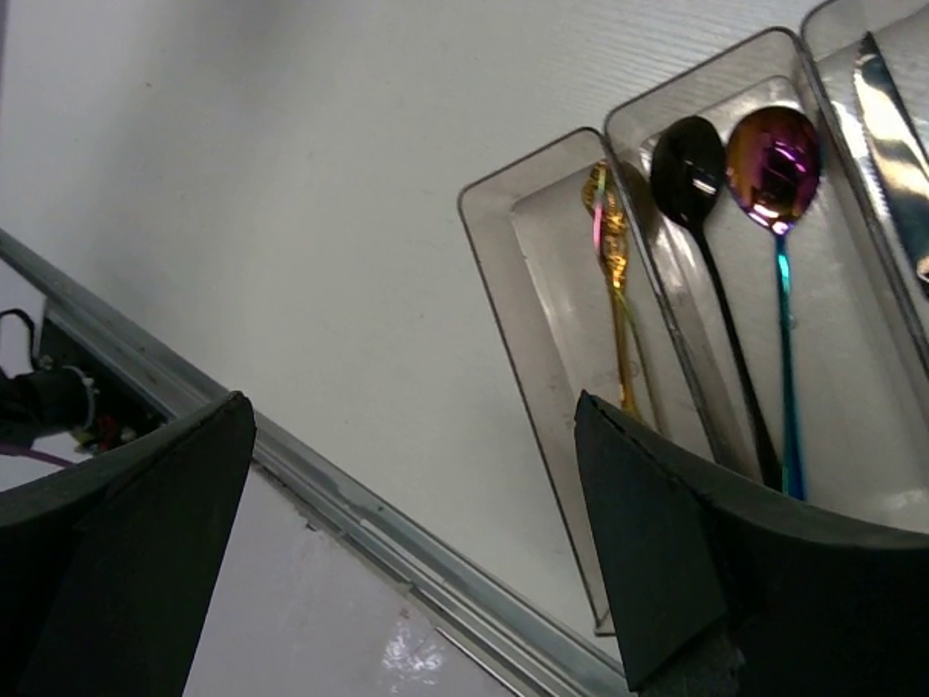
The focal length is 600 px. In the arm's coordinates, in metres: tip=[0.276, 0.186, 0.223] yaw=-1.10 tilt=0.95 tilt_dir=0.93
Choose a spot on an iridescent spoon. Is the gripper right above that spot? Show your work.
Iridescent spoon: at (773, 144)
Going straight down, the gripper lands at: (632, 348)
Gap right in the image ≈ 0.066 m
Gap up in the image ≈ 0.094 m
Image right, in the arm's axes = (cos(yaw), sin(yaw)) = (cos(-1.10), sin(-1.10)) = (0.454, -0.891)
Image up, in the arm's axes = (-sin(yaw), cos(yaw)) = (0.891, 0.454)
Move = gap right × image right + gap up × image up = 0.066 × (0.454, -0.891) + 0.094 × (0.891, 0.454) = (0.114, -0.016) m
New position = tip + move = (0.276, 0.186) + (0.114, -0.016) = (0.390, 0.170) m
Distance to move = √(0.114² + (-0.016)²) = 0.115 m
Lined up (within 0.02 m)? 0.115 ≥ 0.02, so no
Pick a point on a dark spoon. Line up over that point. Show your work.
Dark spoon: at (689, 153)
Going straight down, the gripper lands at: (632, 348)
Gap right in the image ≈ 0.028 m
Gap up in the image ≈ 0.097 m
Image right, in the arm's axes = (cos(yaw), sin(yaw)) = (cos(-1.10), sin(-1.10)) = (0.454, -0.891)
Image up, in the arm's axes = (-sin(yaw), cos(yaw)) = (0.891, 0.454)
Move = gap right × image right + gap up × image up = 0.028 × (0.454, -0.891) + 0.097 × (0.891, 0.454) = (0.099, 0.019) m
New position = tip + move = (0.276, 0.186) + (0.099, 0.019) = (0.375, 0.205) m
Distance to move = √(0.099² + 0.019²) = 0.101 m
Lined up already (within 0.02 m)? 0.101 ≥ 0.02, so no
